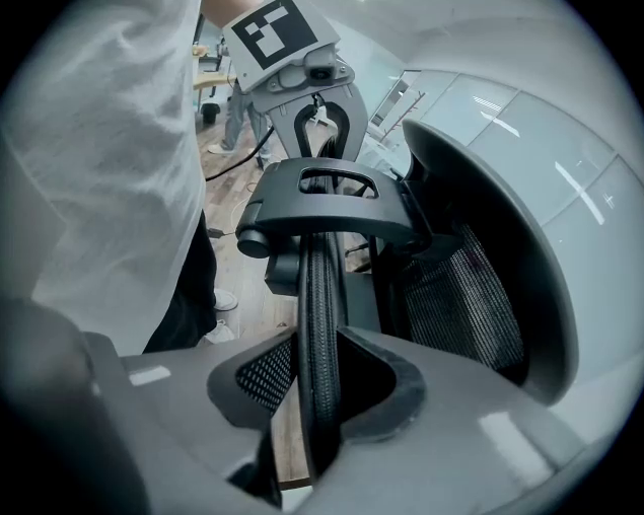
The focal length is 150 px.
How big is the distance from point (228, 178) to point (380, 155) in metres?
1.576

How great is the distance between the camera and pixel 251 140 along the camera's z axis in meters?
1.795

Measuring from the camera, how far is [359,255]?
1651 mm

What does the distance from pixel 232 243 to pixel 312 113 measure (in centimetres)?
113.3

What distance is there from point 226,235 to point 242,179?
71.8 centimetres

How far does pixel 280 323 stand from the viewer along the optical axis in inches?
37.87

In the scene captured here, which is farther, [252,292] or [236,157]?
[236,157]

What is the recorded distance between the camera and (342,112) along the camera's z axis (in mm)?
128

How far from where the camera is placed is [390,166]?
4.313 feet

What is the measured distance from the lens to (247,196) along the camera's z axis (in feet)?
4.331

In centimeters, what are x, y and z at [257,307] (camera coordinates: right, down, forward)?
(-42.8, 33.3, 94.4)

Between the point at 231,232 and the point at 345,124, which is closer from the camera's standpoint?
the point at 345,124

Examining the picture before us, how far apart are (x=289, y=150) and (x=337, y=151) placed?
0.055 meters

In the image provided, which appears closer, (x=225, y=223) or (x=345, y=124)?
(x=345, y=124)

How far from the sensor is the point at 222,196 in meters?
1.191

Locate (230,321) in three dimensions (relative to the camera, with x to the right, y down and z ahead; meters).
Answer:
(-0.560, 0.398, 0.824)

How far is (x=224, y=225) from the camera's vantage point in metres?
1.088

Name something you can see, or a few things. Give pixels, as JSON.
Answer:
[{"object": "glass wall", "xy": [514, 140]}]
